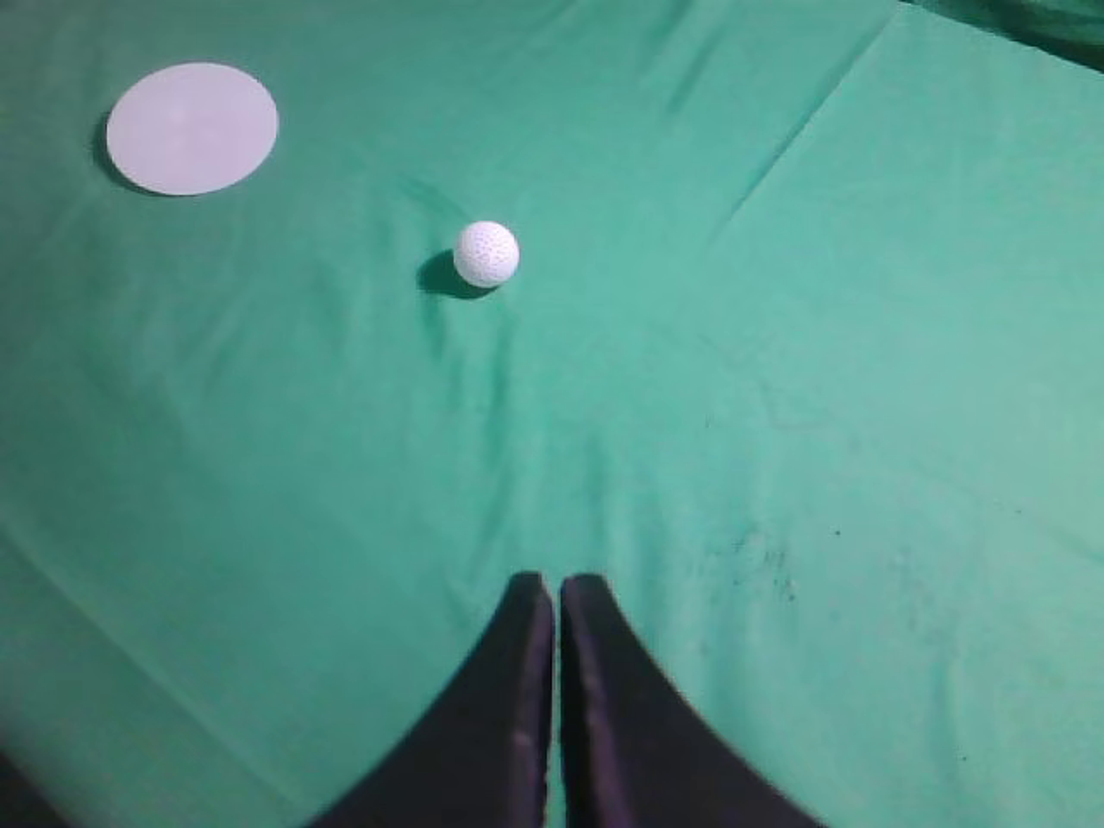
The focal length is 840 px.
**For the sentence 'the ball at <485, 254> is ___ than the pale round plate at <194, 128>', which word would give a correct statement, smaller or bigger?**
smaller

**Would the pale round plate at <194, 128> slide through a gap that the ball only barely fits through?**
no

